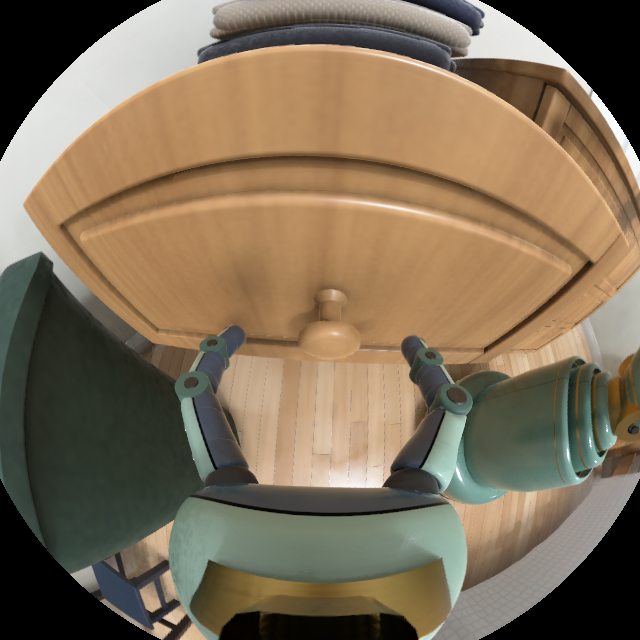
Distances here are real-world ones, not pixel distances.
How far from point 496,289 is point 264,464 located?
715 mm

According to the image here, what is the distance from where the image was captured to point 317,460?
0.572 meters

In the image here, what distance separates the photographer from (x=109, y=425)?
122 millimetres

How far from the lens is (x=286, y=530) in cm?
1.9

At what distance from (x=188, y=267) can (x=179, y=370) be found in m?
0.786

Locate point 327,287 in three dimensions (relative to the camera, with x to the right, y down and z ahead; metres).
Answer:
(0.004, -0.016, 0.107)

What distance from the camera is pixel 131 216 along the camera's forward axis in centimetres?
6.4

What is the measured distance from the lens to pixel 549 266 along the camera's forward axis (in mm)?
68

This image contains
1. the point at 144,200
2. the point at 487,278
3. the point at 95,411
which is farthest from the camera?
the point at 95,411

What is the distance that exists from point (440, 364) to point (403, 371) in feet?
2.365

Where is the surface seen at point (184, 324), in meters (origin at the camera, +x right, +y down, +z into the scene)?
(-0.113, 0.004, 0.155)

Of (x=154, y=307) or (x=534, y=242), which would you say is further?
(x=154, y=307)

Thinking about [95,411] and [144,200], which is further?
[95,411]

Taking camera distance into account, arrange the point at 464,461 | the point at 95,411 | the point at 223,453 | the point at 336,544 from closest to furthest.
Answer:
the point at 336,544
the point at 223,453
the point at 95,411
the point at 464,461

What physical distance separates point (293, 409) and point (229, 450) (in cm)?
66.8

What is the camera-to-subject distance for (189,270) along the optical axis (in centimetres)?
9.7

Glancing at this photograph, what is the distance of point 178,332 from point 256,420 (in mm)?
549

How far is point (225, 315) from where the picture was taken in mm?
137

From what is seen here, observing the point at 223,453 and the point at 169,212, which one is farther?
the point at 169,212

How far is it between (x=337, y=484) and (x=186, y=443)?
48.8 cm

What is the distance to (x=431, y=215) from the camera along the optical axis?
65 millimetres

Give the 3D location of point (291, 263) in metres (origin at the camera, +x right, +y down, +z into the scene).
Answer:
(-0.013, -0.025, 0.092)

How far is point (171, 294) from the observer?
11.6 centimetres
